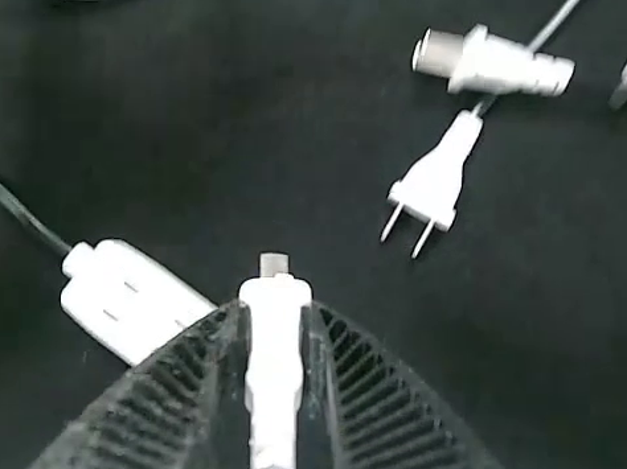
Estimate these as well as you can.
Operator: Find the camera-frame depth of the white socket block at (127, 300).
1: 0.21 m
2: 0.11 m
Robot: 1: 0.21 m
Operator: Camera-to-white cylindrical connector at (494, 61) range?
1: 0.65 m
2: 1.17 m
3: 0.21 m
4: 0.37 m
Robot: 3: 0.21 m
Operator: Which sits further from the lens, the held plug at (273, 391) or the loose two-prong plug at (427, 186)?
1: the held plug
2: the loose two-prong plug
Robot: 2: the loose two-prong plug
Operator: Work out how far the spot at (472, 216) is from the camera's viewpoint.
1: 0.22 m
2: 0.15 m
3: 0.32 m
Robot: 1: 0.22 m
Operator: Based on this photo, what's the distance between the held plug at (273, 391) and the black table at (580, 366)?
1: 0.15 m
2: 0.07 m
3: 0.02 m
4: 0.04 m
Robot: 1: 0.15 m
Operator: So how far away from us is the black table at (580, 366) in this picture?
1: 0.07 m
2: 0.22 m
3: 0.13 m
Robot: 2: 0.22 m
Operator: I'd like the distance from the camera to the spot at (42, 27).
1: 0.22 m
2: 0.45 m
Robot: 1: 0.22 m
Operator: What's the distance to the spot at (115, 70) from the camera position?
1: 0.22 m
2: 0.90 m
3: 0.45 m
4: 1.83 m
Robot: 1: 0.22 m
